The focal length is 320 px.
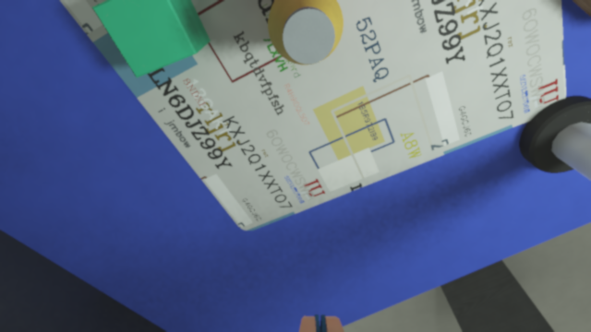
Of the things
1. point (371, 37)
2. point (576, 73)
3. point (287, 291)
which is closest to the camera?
point (371, 37)

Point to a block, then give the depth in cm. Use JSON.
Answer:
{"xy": [152, 31], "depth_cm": 25.6}

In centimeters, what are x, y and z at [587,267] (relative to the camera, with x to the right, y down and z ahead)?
(173.9, 60.7, 191.1)

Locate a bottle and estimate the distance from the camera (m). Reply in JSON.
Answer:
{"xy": [305, 29], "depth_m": 0.182}

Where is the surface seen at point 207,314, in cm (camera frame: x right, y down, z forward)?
(-15.0, 25.1, 54.5)

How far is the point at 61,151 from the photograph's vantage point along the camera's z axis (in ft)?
1.241

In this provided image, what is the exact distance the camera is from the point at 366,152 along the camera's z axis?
38.4 centimetres

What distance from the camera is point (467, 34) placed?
316mm

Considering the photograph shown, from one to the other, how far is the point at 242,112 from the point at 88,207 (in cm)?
25.2

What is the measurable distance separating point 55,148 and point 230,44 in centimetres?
24.5

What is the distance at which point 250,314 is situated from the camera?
0.548 m

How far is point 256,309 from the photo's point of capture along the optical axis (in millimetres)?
541

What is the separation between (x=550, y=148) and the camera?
36.2cm

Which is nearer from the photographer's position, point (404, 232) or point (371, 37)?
point (371, 37)

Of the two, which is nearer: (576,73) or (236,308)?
(576,73)

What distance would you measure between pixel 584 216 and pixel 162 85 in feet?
1.873

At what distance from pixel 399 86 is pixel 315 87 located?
0.294 feet

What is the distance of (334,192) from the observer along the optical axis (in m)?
0.414

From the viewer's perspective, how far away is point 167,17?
0.251m
